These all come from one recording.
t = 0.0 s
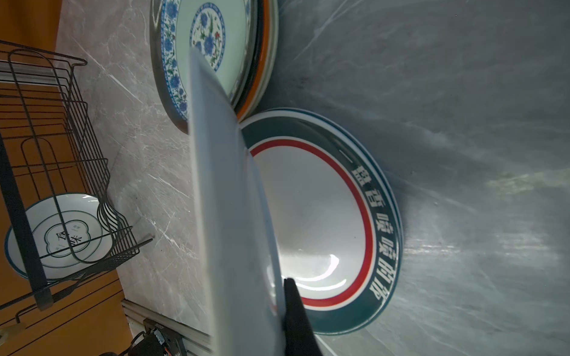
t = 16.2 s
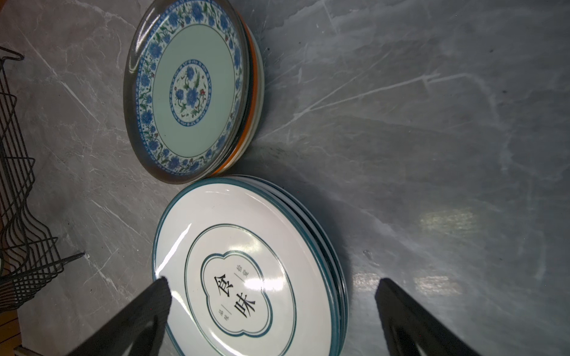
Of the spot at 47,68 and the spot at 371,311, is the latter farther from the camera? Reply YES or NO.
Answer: NO.
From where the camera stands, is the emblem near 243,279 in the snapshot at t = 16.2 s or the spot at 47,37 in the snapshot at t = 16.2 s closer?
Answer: The emblem near 243,279 in the snapshot at t = 16.2 s is the nearer one.
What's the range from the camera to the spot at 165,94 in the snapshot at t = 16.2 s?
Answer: Looks like 0.189 m.
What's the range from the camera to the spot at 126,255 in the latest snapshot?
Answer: It's roughly 0.280 m from the lens.
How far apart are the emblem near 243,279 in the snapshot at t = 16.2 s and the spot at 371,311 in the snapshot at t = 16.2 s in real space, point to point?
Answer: Looks like 0.103 m.
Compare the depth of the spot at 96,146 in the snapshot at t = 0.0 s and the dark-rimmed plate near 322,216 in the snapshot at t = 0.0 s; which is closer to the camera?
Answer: The dark-rimmed plate near 322,216 in the snapshot at t = 0.0 s is nearer.
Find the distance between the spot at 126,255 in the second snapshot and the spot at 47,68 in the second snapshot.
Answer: Around 0.348 m, point to point.
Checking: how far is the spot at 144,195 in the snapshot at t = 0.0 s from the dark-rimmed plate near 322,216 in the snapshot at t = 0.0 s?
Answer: ~0.375 m
